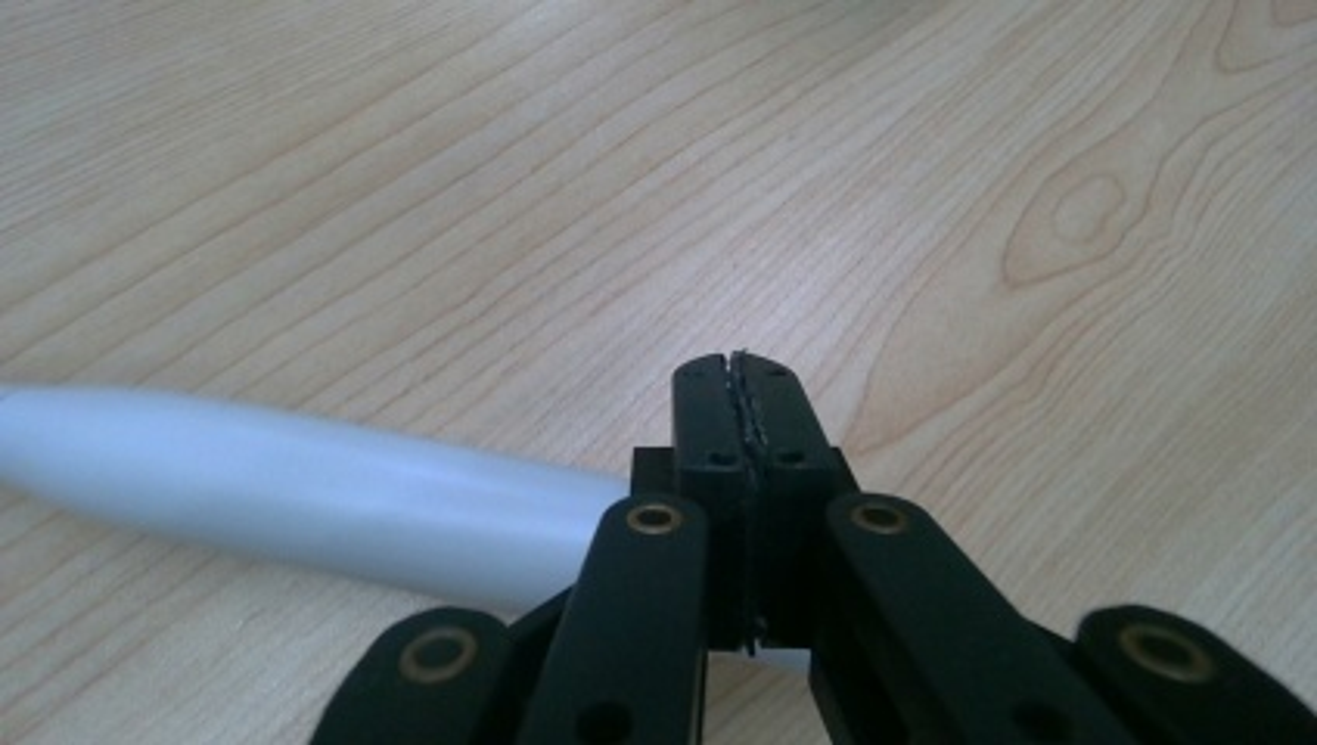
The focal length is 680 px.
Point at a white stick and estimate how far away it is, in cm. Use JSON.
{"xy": [458, 523], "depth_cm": 9.6}
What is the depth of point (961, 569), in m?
0.064
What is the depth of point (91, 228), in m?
0.141
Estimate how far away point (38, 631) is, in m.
0.114
